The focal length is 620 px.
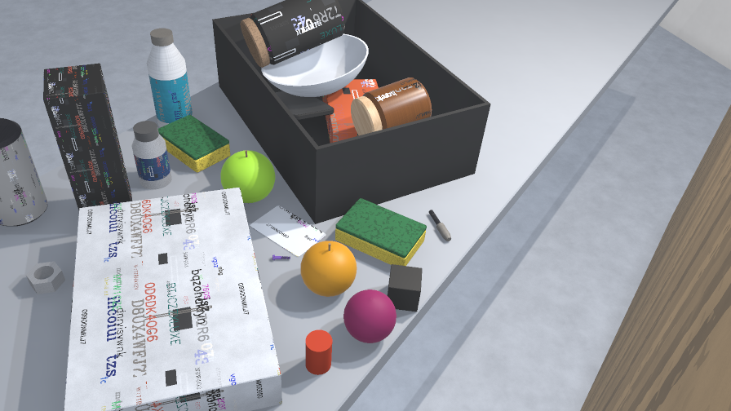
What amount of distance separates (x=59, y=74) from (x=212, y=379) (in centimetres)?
37.9

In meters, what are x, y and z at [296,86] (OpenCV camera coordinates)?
(-0.102, -0.175, 0.907)

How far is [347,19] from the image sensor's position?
108.6cm

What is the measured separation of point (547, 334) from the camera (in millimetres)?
1553

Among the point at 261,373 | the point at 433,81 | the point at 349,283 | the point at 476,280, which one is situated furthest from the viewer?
the point at 476,280

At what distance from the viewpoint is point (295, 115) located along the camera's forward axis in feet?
2.949

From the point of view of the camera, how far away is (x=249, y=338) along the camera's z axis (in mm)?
601

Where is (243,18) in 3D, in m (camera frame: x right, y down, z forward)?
(-0.196, -0.300, 0.988)

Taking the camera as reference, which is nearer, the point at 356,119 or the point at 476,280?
the point at 356,119

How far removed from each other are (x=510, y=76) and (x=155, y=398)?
0.854 m

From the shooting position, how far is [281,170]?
2.845ft

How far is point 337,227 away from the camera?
0.767 meters

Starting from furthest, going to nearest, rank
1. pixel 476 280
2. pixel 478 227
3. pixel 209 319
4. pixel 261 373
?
pixel 476 280
pixel 478 227
pixel 209 319
pixel 261 373

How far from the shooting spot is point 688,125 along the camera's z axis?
7.735 ft

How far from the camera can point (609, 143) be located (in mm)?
2225

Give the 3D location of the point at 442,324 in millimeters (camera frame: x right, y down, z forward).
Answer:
(195, 302, 1555)

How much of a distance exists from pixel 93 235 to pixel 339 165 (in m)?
0.295

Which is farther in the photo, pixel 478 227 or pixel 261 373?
pixel 478 227

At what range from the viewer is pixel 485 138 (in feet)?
3.222

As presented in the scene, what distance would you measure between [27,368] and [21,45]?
7.524 ft

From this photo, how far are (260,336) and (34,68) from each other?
2.203 meters

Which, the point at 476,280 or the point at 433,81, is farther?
the point at 476,280

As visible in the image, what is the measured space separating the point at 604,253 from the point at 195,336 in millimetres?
1471
